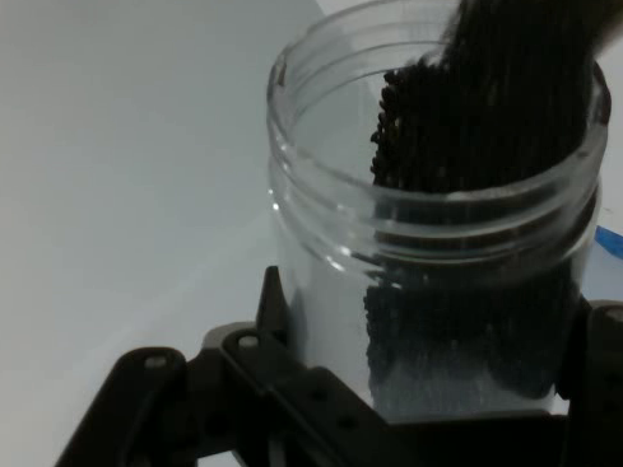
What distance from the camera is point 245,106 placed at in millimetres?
909

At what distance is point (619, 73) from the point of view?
44.5cm

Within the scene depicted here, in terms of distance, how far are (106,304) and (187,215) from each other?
0.475 feet

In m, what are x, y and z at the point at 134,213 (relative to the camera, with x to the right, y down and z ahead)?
(-0.206, -0.024, 0.887)

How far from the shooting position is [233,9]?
839 mm

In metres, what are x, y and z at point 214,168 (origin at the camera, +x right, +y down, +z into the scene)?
(-0.117, -0.079, 0.925)

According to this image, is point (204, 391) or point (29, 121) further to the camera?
point (29, 121)

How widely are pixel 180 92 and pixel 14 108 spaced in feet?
0.59

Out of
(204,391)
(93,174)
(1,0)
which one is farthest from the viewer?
(93,174)

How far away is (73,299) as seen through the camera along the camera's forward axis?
0.89 metres

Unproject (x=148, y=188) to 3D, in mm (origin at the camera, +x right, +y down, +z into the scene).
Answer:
(-189, -52, 883)

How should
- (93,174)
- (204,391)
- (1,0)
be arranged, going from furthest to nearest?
(93,174), (1,0), (204,391)

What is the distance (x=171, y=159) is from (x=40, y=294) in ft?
0.70

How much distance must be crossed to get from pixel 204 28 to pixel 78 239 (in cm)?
27.5

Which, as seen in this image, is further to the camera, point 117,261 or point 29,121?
point 117,261

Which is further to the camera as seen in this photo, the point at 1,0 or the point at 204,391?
the point at 1,0

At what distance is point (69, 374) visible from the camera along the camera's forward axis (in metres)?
0.92

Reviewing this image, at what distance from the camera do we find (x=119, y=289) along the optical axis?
0.92m

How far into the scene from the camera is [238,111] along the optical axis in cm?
90.7

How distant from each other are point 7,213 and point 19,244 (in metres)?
0.04

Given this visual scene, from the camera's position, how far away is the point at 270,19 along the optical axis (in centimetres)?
87.3

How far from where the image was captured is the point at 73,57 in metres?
0.76

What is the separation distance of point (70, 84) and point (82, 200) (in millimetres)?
134
